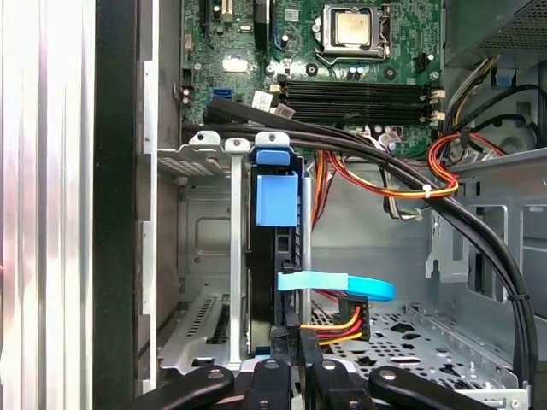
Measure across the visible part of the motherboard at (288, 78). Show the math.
Real span ≈ 24.2 cm
Edges: (181, 78), (439, 78)
Span in the image = 439 − 181 = 258 px
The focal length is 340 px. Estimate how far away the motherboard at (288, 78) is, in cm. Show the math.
Depth = focal length × real span / span in the image = 340 × 24.2 / 258 = 31.9 cm
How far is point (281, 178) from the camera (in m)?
0.172
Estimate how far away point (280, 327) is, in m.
0.172
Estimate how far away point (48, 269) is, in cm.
32.1
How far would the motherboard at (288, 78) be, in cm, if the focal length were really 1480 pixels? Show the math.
Depth = focal length × real span / span in the image = 1480 × 24.2 / 258 = 138.8 cm
